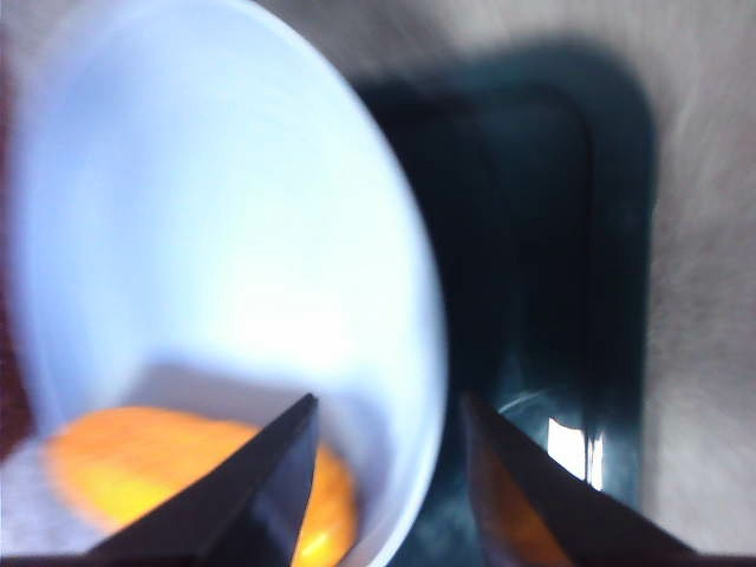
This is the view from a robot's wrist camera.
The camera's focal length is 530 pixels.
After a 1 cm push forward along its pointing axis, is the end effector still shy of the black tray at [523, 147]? yes
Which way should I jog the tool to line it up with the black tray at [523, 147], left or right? right
